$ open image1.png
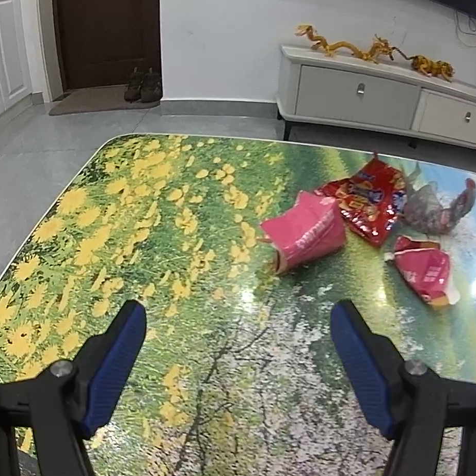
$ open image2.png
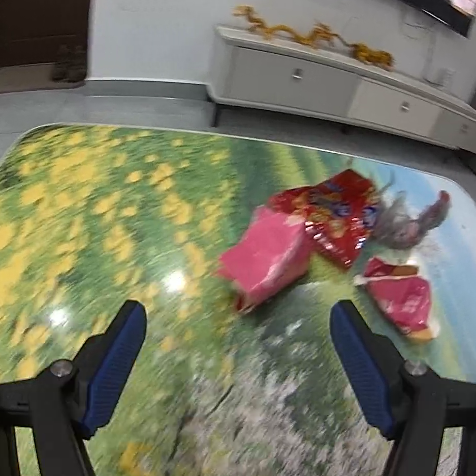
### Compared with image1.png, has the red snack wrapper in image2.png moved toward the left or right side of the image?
Left

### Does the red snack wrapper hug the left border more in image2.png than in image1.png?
Yes

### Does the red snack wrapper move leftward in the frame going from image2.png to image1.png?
No

